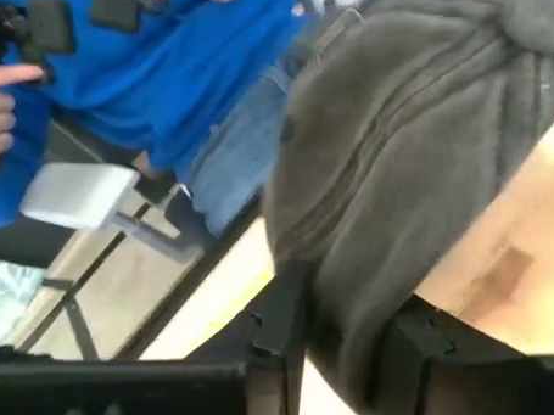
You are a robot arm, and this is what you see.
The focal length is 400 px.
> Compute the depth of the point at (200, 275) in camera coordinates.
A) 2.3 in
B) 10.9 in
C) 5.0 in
B)
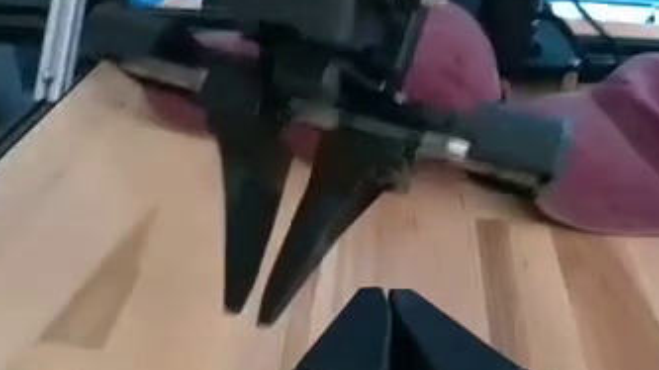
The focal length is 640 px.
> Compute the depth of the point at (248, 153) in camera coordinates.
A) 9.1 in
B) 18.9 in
A)
